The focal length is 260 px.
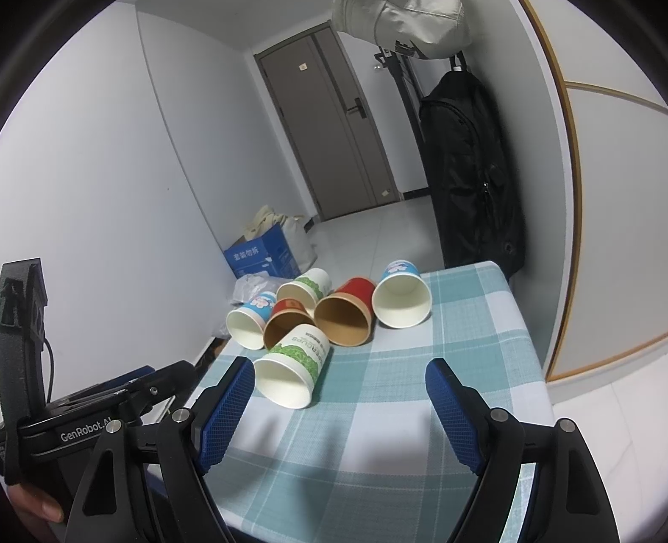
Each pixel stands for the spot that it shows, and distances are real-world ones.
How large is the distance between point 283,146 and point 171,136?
1377mm

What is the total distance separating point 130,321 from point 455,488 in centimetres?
110.5

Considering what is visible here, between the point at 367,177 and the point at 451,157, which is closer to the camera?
the point at 451,157

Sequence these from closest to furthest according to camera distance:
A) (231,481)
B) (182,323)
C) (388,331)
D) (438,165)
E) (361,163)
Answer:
(231,481)
(388,331)
(438,165)
(182,323)
(361,163)

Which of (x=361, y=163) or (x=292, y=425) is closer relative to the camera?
(x=292, y=425)

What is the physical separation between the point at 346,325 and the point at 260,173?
1870 mm

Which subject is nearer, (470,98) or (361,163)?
(470,98)

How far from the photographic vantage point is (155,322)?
2.935ft

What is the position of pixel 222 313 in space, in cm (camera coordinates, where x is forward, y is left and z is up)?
(127.7, 58.6, -21.2)

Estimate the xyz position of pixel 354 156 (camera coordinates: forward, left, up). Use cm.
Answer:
(227.9, -18.9, 107.5)

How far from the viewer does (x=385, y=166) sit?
225.7 centimetres

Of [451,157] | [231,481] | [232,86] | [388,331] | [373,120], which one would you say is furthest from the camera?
[373,120]

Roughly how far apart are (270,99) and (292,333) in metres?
2.58

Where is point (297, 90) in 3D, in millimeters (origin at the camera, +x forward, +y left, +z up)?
(2042, 352, 1721)

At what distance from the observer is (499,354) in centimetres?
20.7

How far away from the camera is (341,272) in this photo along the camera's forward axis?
1.50 m

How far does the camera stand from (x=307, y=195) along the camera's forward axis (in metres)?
2.55

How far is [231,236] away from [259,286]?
0.43 metres

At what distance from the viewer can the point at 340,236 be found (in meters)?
2.04

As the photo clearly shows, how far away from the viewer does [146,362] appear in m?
0.81

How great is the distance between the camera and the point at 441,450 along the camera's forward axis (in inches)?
6.05

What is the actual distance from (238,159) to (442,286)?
175.5 centimetres

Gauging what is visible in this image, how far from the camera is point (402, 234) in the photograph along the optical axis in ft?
5.51
